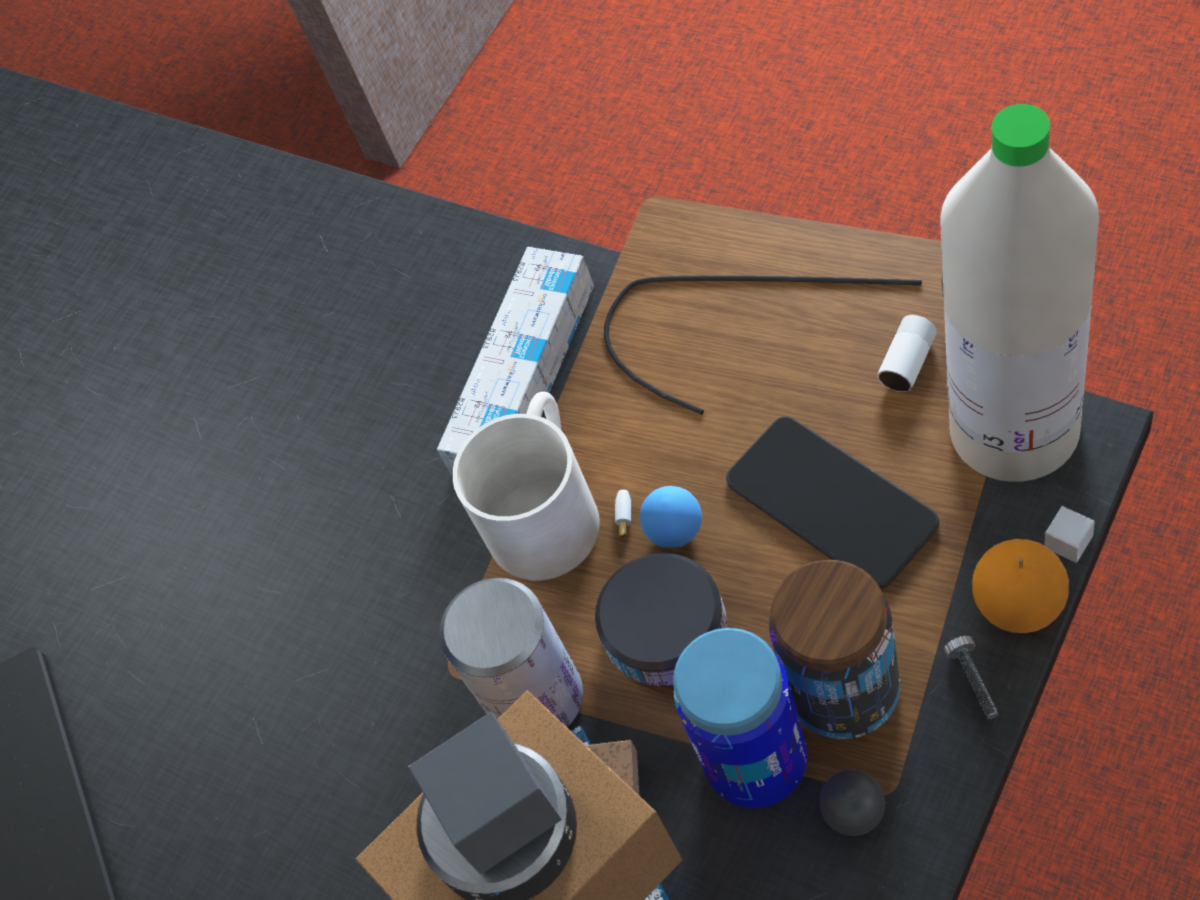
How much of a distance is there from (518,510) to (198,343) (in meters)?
0.331

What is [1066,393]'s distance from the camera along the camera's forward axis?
102.8 centimetres

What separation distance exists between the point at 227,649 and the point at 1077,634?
1012 mm

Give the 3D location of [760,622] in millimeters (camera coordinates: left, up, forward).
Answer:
(-108, -116, 1093)

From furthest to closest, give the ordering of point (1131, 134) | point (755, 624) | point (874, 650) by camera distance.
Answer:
1. point (1131, 134)
2. point (755, 624)
3. point (874, 650)

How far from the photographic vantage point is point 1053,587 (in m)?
1.013

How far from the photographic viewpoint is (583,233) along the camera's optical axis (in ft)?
7.298

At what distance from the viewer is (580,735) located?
1.062m

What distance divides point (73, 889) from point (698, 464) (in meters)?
0.513

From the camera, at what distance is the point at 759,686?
0.920 metres

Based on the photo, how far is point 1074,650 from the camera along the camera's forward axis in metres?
1.785

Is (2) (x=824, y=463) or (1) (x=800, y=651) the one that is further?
(2) (x=824, y=463)

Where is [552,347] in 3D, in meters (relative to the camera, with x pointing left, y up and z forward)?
(0.035, 0.076, 1.211)

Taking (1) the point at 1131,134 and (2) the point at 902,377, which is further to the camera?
(1) the point at 1131,134

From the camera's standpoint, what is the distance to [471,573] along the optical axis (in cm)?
115.8

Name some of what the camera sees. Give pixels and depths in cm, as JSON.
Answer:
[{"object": "can", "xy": [509, 649], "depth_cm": 98.4}, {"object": "phone", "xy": [832, 500], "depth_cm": 111.9}]

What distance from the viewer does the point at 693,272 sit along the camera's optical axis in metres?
1.252

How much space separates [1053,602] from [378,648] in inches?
18.04
